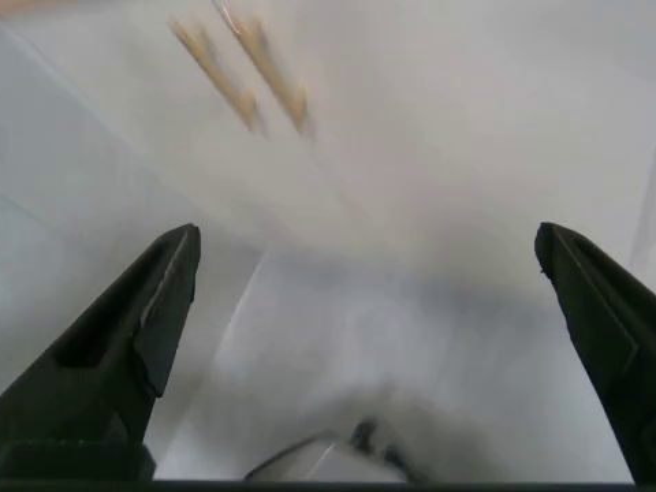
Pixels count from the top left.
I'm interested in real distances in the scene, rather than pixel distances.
- I'd like to know the distance between the spot at (287,410) and the spot at (153,140).
- 0.617 meters
- Of the spot at (153,140) and the spot at (334,312), which is a longer way from the camera?
- the spot at (334,312)
- Need the farther of the spot at (3,23) and the spot at (258,301) from the camera.
- the spot at (258,301)
- Estimate the camera's range to the spot at (287,410).
- 0.974 meters
- What distance separates the spot at (222,405) from the camera?
- 1.049 meters
- From where this photo was taken, how far away is the spot at (315,330)?
- 1.048 meters
